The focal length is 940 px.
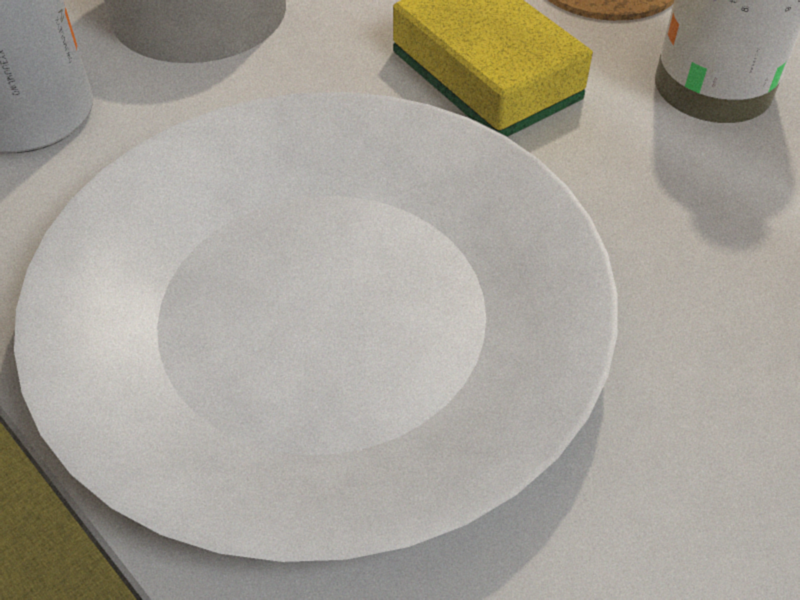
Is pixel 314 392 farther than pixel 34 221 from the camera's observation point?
No

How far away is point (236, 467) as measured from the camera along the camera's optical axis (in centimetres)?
34.2

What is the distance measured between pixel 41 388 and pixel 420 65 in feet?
0.842

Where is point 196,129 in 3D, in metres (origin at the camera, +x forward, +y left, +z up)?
(0.437, 0.094, 0.079)

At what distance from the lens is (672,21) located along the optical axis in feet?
1.520

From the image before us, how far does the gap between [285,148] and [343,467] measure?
0.550 ft

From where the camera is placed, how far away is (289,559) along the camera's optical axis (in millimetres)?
303

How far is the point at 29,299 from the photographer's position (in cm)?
37.1

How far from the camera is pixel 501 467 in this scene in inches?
12.97

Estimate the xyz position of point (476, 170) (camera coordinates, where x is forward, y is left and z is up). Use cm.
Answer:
(42.9, -3.5, 5.9)

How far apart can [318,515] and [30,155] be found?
0.249 meters

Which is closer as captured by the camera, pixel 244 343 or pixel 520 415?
pixel 520 415

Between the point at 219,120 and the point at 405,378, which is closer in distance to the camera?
the point at 405,378

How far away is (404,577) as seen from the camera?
325mm

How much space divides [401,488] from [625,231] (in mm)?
170

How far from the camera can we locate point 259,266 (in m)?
0.408

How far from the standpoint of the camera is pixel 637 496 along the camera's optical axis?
0.344m
